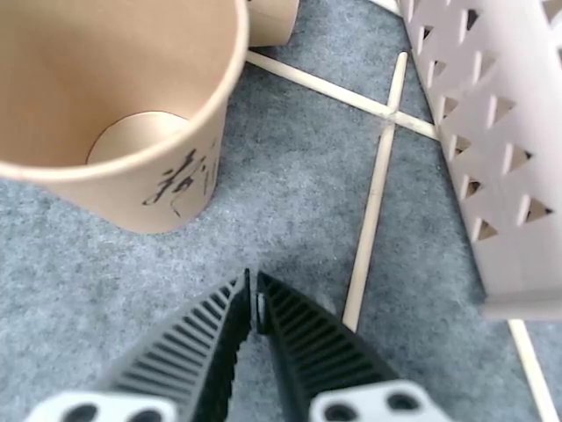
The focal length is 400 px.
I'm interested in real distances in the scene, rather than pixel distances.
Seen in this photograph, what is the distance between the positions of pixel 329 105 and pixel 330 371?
0.13m

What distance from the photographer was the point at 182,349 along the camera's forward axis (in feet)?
0.29

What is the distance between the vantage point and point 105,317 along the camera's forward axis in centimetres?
15.2

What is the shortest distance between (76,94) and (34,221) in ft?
0.19

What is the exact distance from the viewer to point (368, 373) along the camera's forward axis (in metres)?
0.08

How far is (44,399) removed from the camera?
0.14 metres

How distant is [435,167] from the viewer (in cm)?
18.0

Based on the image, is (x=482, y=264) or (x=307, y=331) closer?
(x=307, y=331)

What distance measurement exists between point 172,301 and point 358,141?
0.11 meters

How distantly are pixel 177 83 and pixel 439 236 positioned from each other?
0.12m

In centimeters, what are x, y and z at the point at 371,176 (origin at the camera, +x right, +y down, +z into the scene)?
(4.1, -1.6, 17.7)

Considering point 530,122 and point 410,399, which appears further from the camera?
point 530,122

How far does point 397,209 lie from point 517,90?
0.219 ft

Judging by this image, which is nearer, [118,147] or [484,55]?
[484,55]

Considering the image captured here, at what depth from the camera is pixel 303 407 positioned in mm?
73

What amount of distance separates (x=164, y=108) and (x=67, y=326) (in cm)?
9.5

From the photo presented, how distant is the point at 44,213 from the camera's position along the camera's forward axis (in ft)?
0.53

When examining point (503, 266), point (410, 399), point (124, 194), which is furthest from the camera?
point (503, 266)

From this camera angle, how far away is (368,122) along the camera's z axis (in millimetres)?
184

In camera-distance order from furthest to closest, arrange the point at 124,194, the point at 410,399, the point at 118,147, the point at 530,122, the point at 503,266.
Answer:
the point at 118,147, the point at 503,266, the point at 530,122, the point at 124,194, the point at 410,399

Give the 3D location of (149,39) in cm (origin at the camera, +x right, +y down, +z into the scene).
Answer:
(-4.4, -5.8, 13.3)

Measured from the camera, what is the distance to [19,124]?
0.371 ft

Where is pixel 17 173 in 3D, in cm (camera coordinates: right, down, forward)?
(-4.9, -0.7, 7.4)
